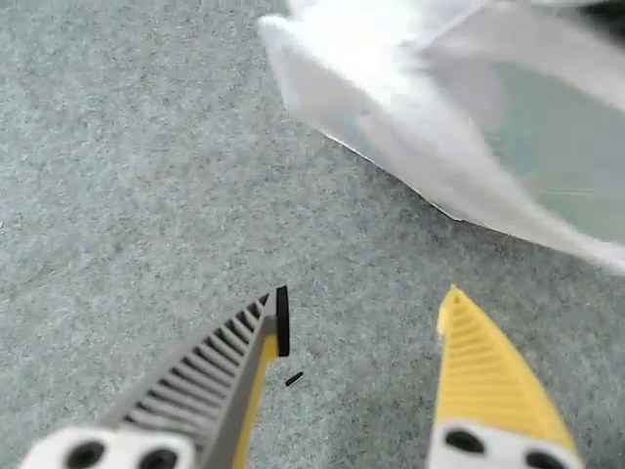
Seen from the camera, the point at (30,83) lies further off than the point at (398,303) by about 5.8 cm.
The z-distance from the camera to the point at (170,445) is 7.1 cm.
Relative to the camera, the point at (567,357) sits at a depth of 28.0 cm.
